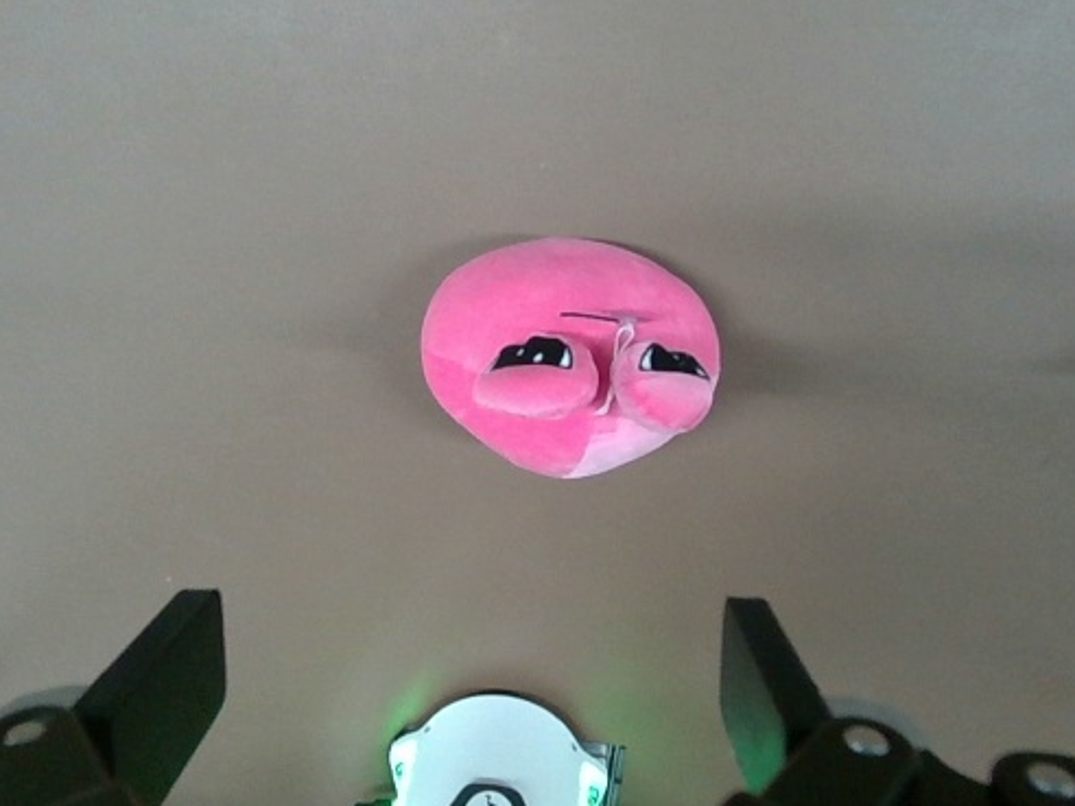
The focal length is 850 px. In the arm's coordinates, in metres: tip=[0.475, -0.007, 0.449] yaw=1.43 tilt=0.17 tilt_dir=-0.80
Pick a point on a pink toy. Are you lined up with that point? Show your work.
Pink toy: pixel (571, 352)
Where the gripper would land: (565, 317)
Error right in the picture ≈ 0.005 m
Error up in the picture ≈ -0.009 m
Picture right, in the arm's axes = (cos(yaw), sin(yaw)) = (cos(1.43), sin(1.43)) = (0.140, 0.990)
Picture up, in the arm's axes = (-sin(yaw), cos(yaw)) = (-0.990, 0.140)
Move = error right · picture right + error up · picture up = 0.005 · (0.140, 0.990) + (-0.009) · (-0.990, 0.140) = (0.010, 0.004) m
New position = tip + move = (0.475, -0.007) + (0.010, 0.004) = (0.485, -0.003) m
Distance to move = √(0.010² + 0.004²) = 0.011 m
Lined up (within 0.02 m)? 0.011 < 0.02, so yes
